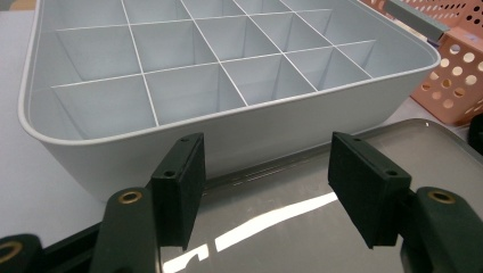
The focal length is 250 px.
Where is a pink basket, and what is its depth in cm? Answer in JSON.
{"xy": [448, 93], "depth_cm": 25.9}
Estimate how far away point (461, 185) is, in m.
0.220
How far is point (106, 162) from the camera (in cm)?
13.1
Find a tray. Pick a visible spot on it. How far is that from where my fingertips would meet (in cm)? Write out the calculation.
Where the fingertips would meet: at (263, 153), depth ≈ 11.4 cm
Tray: at (263, 73), depth ≈ 23.4 cm
Forward = object depth - fingertip depth = 23.4 - 11.4 = 12.0 cm
Right of the fingertips ≈ 1.1 cm
Down from the fingertips ≈ -6.7 cm
Total distance = sqrt(forward^2 + right^2 + down^2) = sqrt(12.0^2 + 1.1^2 + (-6.7)^2) = 13.8 cm
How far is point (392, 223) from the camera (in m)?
0.072
